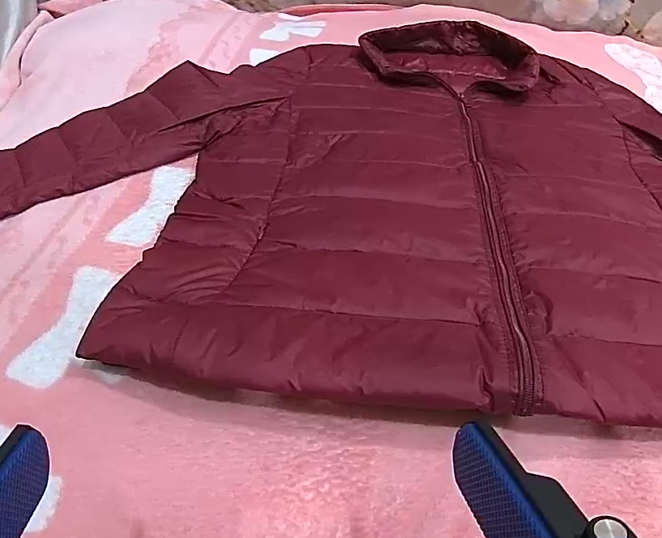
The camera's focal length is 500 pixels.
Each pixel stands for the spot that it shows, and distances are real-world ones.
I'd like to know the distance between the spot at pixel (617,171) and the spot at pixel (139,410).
approx. 459 millimetres

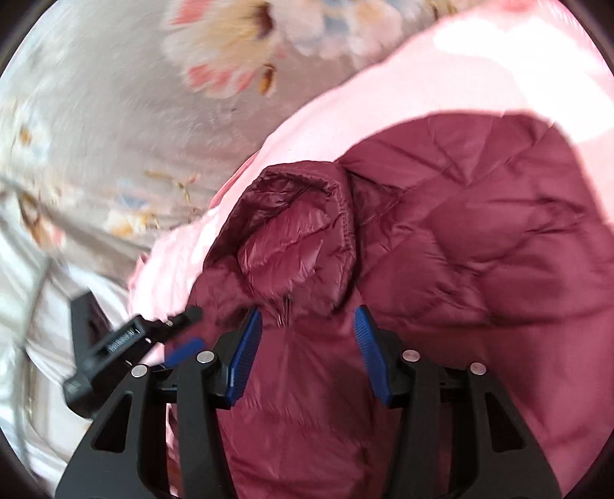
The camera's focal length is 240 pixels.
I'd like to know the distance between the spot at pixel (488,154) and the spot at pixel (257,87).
approx. 318 millimetres

